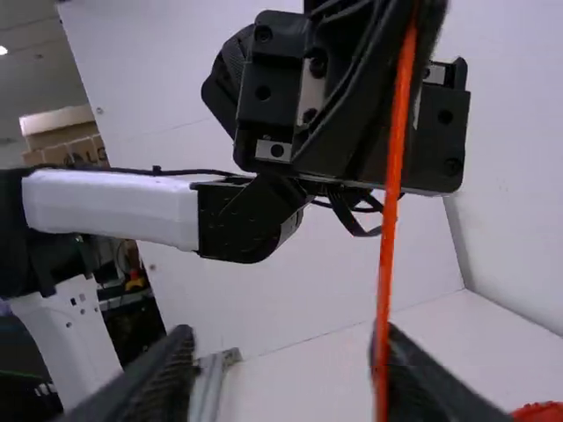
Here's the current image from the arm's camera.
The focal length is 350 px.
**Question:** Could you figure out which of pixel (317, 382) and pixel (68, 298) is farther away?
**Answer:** Pixel (317, 382).

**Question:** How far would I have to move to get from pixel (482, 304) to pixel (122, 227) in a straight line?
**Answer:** 827 millimetres

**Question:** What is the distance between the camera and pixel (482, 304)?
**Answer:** The camera is 809 millimetres from pixel (482, 304).

